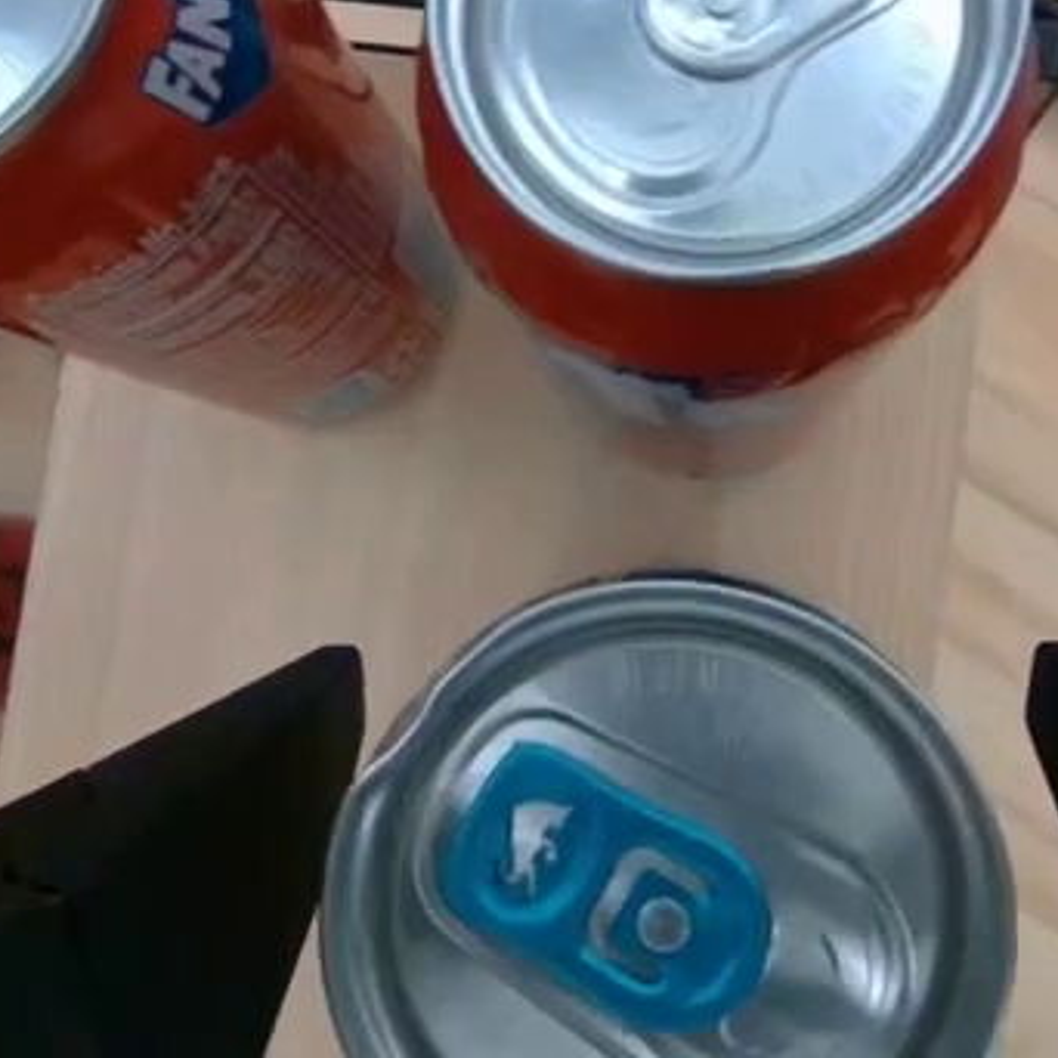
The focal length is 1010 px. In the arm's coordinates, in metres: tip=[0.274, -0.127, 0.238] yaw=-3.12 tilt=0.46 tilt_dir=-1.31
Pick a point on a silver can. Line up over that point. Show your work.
Silver can: pixel (666, 867)
Where the gripper would land: (709, 677)
Gap right in the image ≈ -0.003 m
Gap up in the image ≈ -0.016 m
Image right, in the arm's axes = (cos(yaw), sin(yaw)) = (cos(-3.12), sin(-3.12)) = (-1.000, -0.022)
Image up, in the arm's axes = (-sin(yaw), cos(yaw)) = (0.022, -1.000)
Move = gap right × image right + gap up × image up = -0.003 × (-1.000, -0.022) + (-0.016) × (0.022, -1.000) = (0.003, 0.016) m
New position = tip + move = (0.274, -0.127) + (0.003, 0.016) = (0.277, -0.111) m
Distance to move = √(0.003² + 0.016²) = 0.016 m
Lined up before moving (within 0.02 m)? 0.016 < 0.02, so yes
